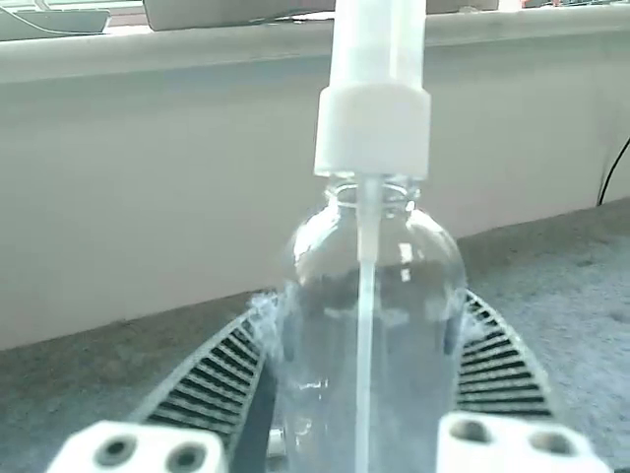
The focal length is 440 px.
I want to know how far the spot at pixel (524, 292) is from the spot at pixel (567, 36). In cm, please.
31.7 cm.
distance camera the spot at pixel (524, 292)
In cm, please.
44.0 cm.
whats closer to the camera the spot at pixel (567, 36) or the spot at pixel (448, 18)
The spot at pixel (448, 18).
